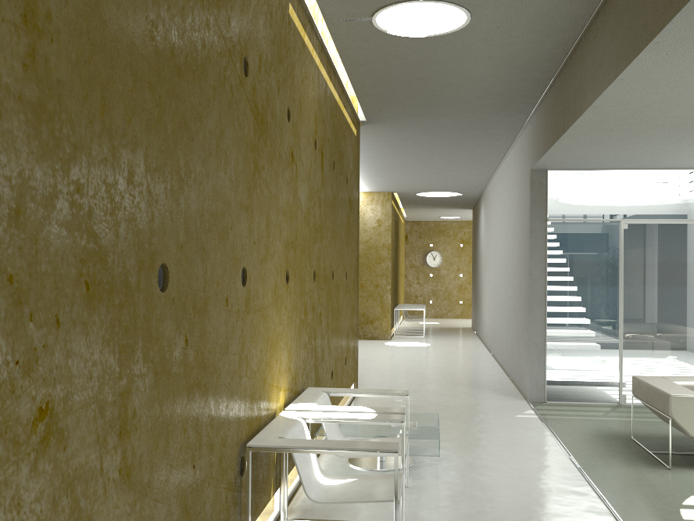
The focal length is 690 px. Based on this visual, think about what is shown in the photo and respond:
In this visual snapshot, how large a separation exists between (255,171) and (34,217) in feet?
6.50

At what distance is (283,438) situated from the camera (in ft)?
11.0

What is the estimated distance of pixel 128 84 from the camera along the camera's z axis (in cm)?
204

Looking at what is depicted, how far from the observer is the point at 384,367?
1091 centimetres

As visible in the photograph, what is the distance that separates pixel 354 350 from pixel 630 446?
324 centimetres

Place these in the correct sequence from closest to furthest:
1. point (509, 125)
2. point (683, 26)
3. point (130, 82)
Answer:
point (130, 82) < point (683, 26) < point (509, 125)

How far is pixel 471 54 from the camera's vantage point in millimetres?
5772

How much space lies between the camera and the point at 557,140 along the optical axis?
6.33 metres

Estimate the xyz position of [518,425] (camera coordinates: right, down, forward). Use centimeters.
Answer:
(168, 161, 675)

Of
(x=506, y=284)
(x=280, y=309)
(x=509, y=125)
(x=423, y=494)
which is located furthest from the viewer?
(x=506, y=284)

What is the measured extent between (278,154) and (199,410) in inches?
71.3

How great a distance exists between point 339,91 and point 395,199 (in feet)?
33.6

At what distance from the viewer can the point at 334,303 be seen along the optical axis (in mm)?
6413

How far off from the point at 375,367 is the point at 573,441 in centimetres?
506

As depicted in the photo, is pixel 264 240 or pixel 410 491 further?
pixel 410 491

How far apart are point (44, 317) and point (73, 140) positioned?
45 centimetres

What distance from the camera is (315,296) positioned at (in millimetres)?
5327

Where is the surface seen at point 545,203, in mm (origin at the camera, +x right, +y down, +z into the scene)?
(2305, -668, 8040)

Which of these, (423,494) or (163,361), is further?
(423,494)

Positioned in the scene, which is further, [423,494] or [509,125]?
[509,125]

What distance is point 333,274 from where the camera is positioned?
6329 millimetres

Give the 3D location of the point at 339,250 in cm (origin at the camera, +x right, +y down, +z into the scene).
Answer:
(-7, -9, 672)

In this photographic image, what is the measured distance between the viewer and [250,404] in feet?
11.2
